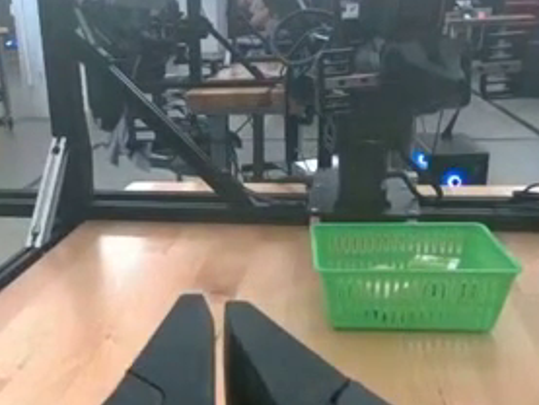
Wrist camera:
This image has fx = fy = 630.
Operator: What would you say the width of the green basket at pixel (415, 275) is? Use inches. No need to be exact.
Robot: 5 inches
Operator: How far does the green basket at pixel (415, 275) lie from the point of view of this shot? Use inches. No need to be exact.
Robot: 19 inches
